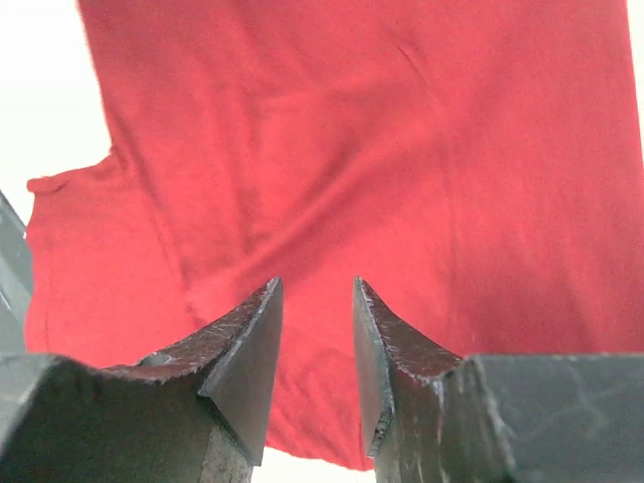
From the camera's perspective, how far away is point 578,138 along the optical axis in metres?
0.21

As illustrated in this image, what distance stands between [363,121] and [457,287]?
119mm

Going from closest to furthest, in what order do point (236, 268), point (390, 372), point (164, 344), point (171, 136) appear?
point (390, 372), point (236, 268), point (171, 136), point (164, 344)

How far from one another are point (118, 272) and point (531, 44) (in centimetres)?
33.6

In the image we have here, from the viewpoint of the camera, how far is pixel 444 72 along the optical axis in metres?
0.23

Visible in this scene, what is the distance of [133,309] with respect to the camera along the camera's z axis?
32.8 centimetres

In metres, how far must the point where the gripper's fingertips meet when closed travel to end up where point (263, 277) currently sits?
0.13

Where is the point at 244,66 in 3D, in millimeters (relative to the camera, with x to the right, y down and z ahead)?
(-58, -117, 267)

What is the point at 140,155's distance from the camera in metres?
0.30

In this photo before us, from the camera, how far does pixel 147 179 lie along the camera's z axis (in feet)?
1.00

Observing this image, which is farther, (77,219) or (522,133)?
(77,219)

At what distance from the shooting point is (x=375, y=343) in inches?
3.40

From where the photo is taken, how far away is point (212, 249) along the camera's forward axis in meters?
0.30

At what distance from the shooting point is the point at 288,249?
27.8 centimetres

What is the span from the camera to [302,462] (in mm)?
305

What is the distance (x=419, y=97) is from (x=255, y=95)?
110 millimetres

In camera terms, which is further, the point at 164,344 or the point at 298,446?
the point at 164,344

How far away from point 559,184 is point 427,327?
4.54 inches

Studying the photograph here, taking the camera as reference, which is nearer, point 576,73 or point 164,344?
point 576,73

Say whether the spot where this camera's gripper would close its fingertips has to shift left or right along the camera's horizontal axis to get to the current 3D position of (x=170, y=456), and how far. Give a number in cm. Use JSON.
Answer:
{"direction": "left", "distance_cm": 1.8}

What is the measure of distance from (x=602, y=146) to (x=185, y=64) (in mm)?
269

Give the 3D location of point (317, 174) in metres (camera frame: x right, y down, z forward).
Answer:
(-0.008, -0.043, 0.263)

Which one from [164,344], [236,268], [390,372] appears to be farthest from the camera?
[164,344]

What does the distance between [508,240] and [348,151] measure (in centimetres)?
11.2

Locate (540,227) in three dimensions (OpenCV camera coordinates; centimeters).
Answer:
(12.0, -0.7, 22.4)

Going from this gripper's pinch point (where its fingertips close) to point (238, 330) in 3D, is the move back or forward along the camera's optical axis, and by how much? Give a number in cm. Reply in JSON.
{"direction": "back", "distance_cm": 5.5}

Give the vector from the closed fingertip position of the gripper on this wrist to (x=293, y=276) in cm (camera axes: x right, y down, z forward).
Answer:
(-2.1, 0.7, 13.1)
